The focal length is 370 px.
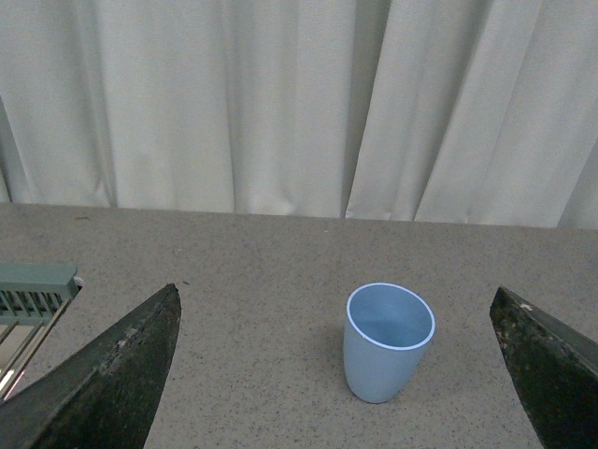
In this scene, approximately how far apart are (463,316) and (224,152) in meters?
0.42

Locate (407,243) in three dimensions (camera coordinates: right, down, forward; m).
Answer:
(0.179, 0.019, 0.610)

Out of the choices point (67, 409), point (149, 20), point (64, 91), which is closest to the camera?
point (67, 409)

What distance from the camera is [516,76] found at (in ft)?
1.74

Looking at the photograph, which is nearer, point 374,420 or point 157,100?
point 374,420

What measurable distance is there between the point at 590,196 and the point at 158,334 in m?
0.81

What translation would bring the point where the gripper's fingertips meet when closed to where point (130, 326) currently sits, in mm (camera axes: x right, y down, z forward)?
(-46, 2, -22)

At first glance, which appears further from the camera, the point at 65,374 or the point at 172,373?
the point at 172,373

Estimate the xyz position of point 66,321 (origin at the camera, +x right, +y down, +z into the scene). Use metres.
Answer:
(-0.273, 0.105, 0.440)

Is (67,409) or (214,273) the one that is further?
(214,273)

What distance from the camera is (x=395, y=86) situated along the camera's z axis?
1.767 feet

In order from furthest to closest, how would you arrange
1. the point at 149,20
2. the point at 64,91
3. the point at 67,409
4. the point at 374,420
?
the point at 64,91, the point at 149,20, the point at 374,420, the point at 67,409

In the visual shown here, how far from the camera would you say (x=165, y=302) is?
0.09 meters

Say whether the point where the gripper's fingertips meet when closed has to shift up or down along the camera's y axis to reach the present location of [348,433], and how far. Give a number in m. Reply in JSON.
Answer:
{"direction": "down", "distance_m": 0.169}

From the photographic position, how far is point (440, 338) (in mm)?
447

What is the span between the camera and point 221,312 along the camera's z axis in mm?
459

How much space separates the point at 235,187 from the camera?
645 mm

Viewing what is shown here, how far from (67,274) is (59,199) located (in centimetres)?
24.7

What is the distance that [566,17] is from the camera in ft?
1.65

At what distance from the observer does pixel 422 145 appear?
0.61 metres

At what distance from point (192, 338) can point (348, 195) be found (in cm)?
36.3

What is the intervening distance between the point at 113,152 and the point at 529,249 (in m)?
0.70

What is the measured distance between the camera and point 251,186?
25.26 inches

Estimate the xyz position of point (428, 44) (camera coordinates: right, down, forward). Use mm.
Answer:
(183, -263, 520)

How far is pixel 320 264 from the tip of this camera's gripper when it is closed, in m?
0.45

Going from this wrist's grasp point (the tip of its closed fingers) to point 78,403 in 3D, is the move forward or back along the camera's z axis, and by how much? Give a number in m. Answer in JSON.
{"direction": "back", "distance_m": 0.040}

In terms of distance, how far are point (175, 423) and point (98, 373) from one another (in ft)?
1.05
